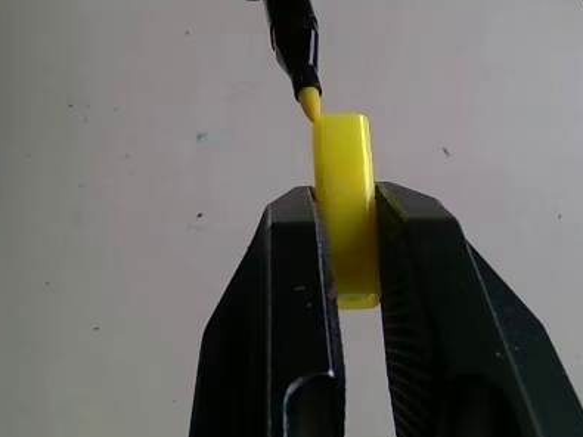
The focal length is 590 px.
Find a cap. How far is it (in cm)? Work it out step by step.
Location: (346, 208)
Edges: (340, 114), (353, 309)
Span in pixels = sqrt((353 - 340)^2 + (309 - 114)^2) = 195 px
Physical span ≈ 3.2 cm
Depth = focal length * physical span / span in pixels = 590 * 3.2 / 195 = 9.7 cm
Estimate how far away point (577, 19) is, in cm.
29.2
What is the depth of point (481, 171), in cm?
23.5
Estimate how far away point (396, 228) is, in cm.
7.9
